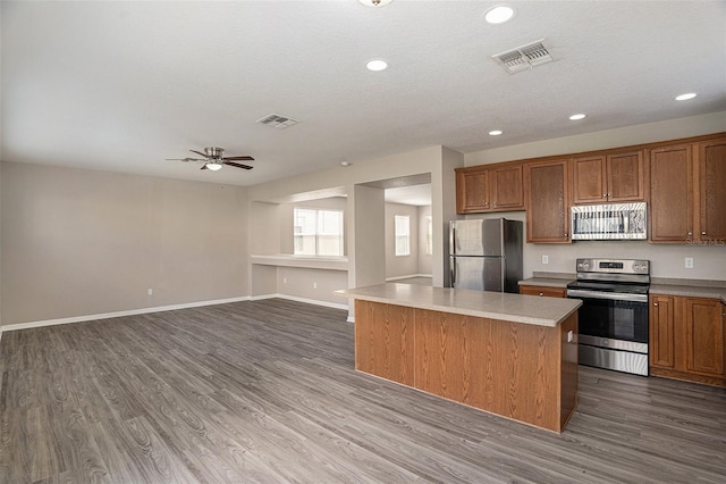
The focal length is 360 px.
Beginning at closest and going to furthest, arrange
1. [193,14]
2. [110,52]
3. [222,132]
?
1. [193,14]
2. [110,52]
3. [222,132]

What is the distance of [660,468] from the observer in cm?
217

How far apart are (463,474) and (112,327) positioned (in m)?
6.00

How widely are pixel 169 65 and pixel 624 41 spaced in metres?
3.17

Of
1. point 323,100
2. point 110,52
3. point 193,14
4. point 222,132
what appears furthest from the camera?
point 222,132

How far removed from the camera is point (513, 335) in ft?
9.14

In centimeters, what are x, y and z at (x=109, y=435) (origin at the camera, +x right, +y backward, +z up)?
(-186, -262, -142)

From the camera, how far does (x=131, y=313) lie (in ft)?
22.4

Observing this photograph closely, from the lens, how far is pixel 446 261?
5008 mm

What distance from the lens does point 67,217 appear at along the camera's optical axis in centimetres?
616

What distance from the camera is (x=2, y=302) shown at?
18.5 feet

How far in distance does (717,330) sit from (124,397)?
215 inches

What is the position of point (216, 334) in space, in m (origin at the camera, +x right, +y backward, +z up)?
(-2.22, -5.41, -1.40)

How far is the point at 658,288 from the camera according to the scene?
372cm

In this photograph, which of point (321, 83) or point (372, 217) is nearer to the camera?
point (321, 83)

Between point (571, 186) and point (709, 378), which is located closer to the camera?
point (709, 378)

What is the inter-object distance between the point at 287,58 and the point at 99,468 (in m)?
2.96

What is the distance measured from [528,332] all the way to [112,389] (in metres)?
3.80

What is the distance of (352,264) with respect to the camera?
20.1ft

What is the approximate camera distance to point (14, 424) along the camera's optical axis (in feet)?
9.12

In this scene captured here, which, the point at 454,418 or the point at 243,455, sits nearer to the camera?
the point at 243,455

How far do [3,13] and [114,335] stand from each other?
461 cm

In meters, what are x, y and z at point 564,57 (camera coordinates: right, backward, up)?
(1.46, -2.59, 1.34)
